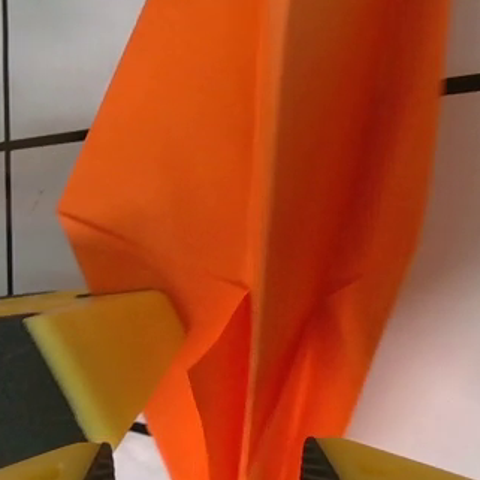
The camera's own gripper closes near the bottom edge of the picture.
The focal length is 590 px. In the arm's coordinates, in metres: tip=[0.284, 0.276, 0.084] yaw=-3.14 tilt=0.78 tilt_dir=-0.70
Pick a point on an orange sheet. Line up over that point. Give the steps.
Orange sheet: pixel (250, 178)
Spot straight below the gripper: (367, 391)
Error right in the image ~ -0.018 m
Error up in the image ~ 0.052 m
Image right, in the arm's axes = (cos(yaw), sin(yaw)) = (cos(-3.14), sin(-3.14)) = (-1.000, -0.002)
Image up, in the arm's axes = (-sin(yaw), cos(yaw)) = (0.002, -1.000)
Move = error right * image right + error up * image up = -0.018 * (-1.000, -0.002) + 0.052 * (0.002, -1.000) = (0.018, -0.052) m
Target = tip + move = (0.284, 0.276) + (0.018, -0.052) = (0.302, 0.224) m
Distance to move = sqrt(0.018**2 + (-0.052)**2) = 0.055 m
Lined up already (within 0.02 m)? 0.055 >= 0.02, so no
